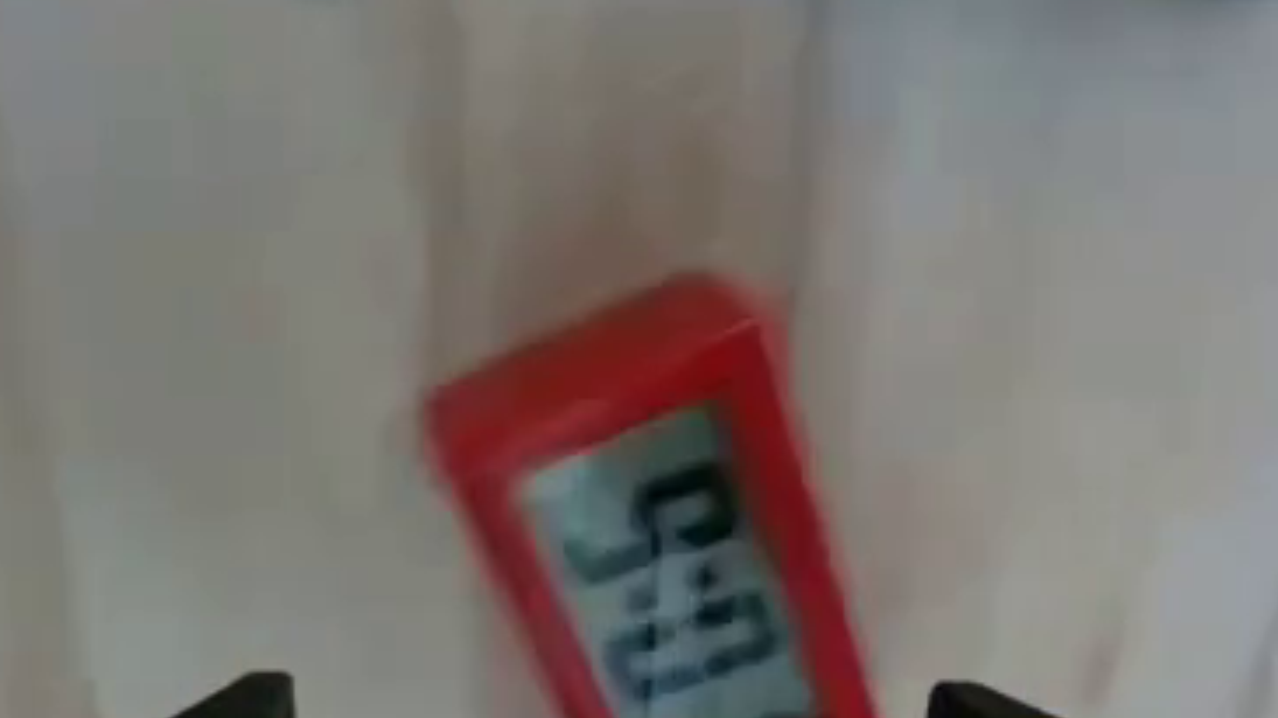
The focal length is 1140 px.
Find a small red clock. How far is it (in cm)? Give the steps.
Location: (614, 439)
Opposite edges: (526, 638), (818, 511)
Span in the image = sqrt((818 - 526)**2 + (638 - 511)**2) = 318 px
Actual span ~ 3.4 cm
Depth = focal length * actual span / span in the image = 1140 * 3.4 / 318 = 12.2 cm
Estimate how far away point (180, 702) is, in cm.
13.5
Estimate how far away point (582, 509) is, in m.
0.12
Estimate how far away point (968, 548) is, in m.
0.14
